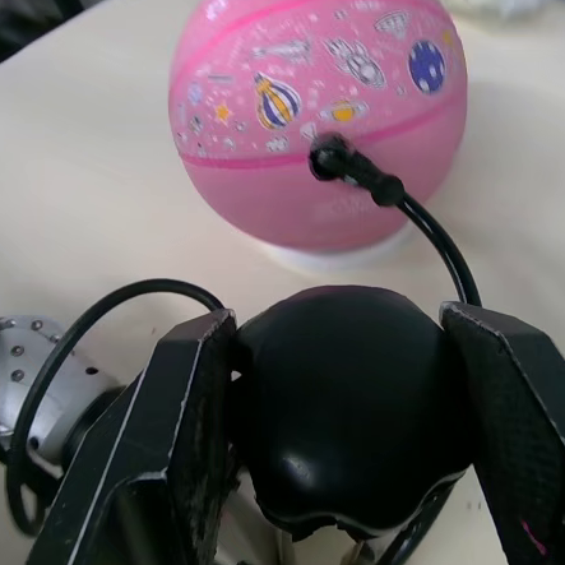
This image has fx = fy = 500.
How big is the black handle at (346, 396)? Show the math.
Real span ≈ 4.6 cm
Edges: (324, 286), (374, 537)
Span in pixels = √((374 − 324)² + (537 − 286)²) = 256 px
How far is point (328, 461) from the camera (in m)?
0.07
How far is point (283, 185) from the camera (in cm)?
26.5
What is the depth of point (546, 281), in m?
0.29
